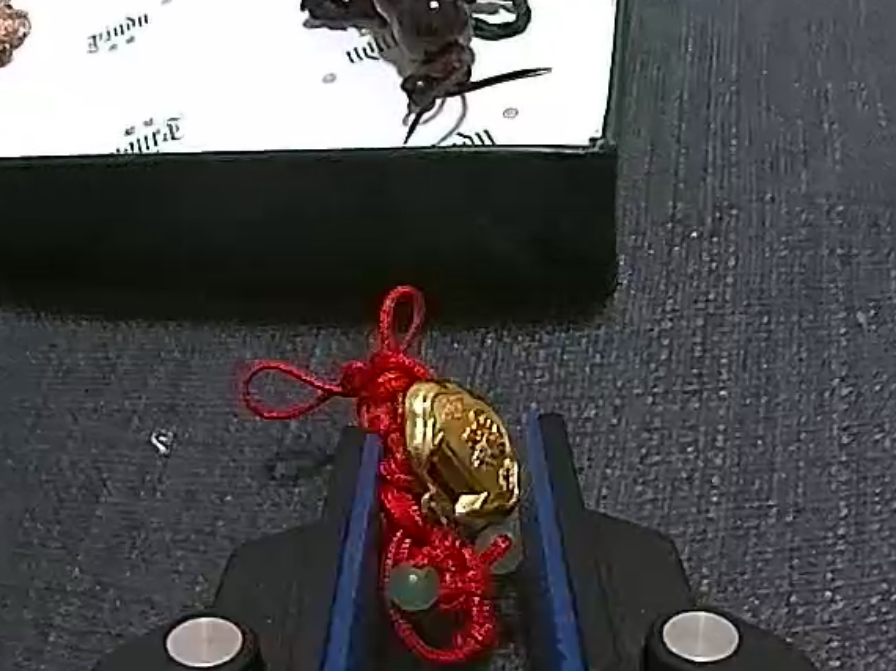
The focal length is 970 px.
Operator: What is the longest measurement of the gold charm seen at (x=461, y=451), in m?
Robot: approximately 0.020 m
